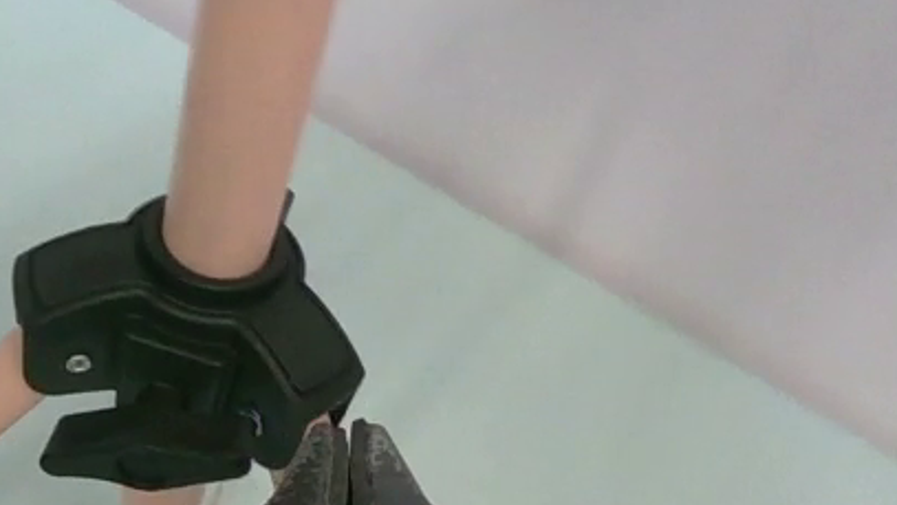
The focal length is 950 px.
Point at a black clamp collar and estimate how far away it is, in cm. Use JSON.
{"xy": [173, 331], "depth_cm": 16.0}
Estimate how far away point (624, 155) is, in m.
0.560
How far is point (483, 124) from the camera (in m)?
0.596
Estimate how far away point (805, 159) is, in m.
0.511
